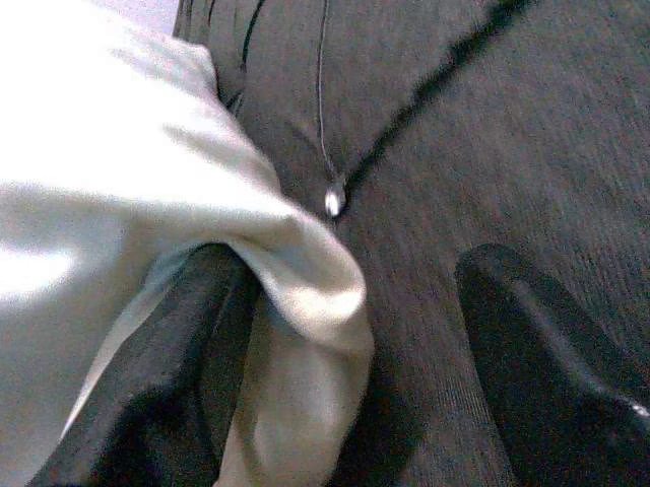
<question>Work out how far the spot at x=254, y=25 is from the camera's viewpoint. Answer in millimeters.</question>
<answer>331 millimeters</answer>
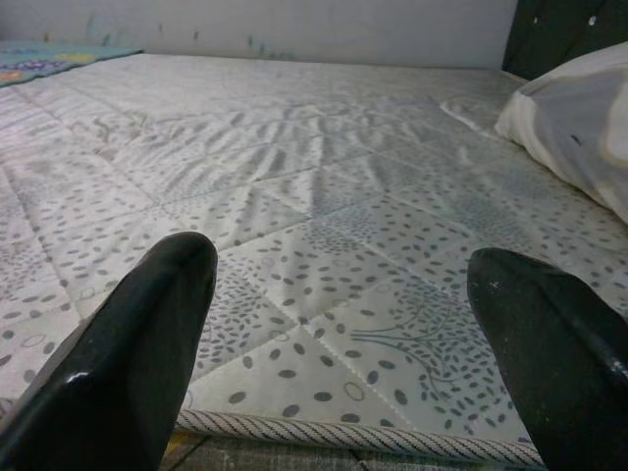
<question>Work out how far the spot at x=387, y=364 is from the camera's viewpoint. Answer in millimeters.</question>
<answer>220 millimeters</answer>
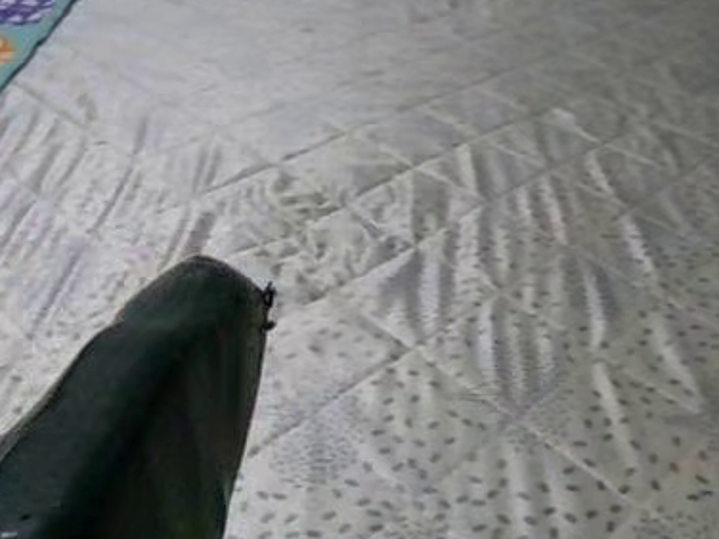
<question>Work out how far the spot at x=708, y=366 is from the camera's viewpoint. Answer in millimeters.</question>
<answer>561 millimeters</answer>
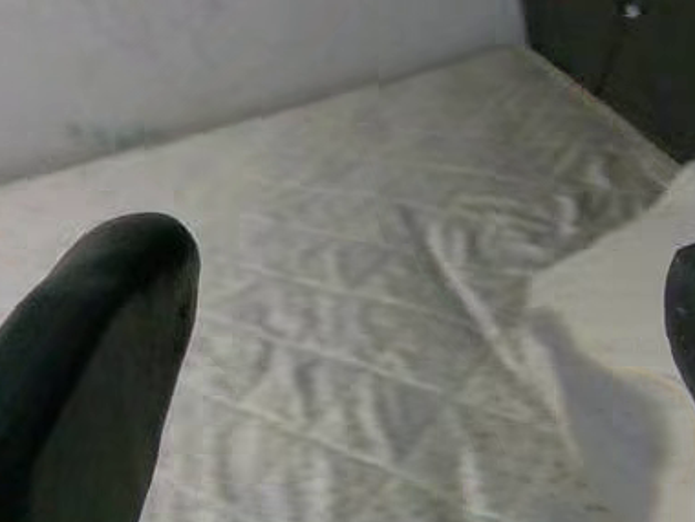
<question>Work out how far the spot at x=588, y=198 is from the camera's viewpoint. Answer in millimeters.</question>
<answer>877 millimeters</answer>
